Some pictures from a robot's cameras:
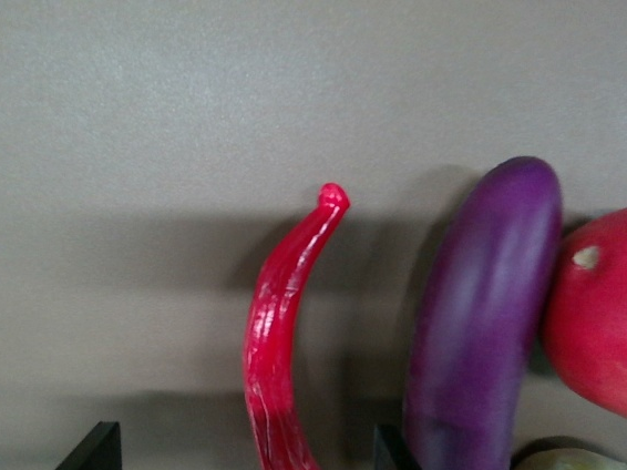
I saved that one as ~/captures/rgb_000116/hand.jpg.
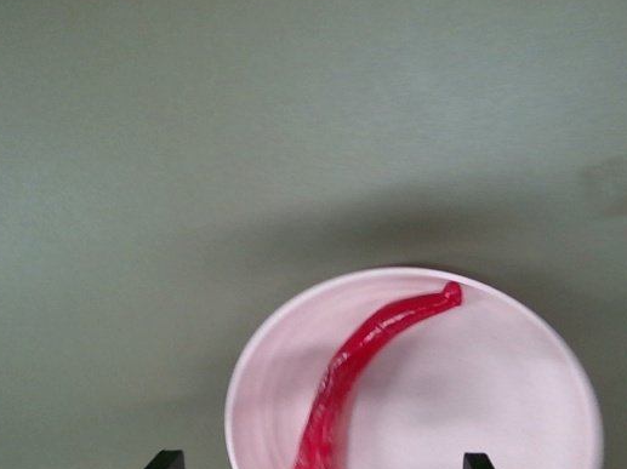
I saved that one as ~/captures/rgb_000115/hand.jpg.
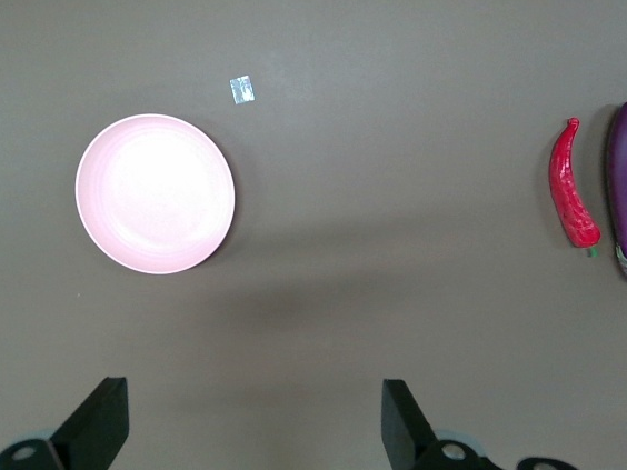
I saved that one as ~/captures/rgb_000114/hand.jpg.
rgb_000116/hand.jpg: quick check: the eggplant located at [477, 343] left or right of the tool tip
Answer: Right
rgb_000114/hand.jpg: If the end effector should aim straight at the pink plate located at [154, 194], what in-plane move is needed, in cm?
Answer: Left by 15.5 cm, up by 6.9 cm
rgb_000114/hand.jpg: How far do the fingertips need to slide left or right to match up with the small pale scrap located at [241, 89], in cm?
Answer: Left by 4.2 cm
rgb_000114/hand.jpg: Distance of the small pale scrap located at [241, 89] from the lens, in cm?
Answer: 52.8 cm
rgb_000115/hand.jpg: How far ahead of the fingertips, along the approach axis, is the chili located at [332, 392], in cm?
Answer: 8.5 cm
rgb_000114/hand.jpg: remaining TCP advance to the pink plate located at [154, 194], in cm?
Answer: 39.3 cm
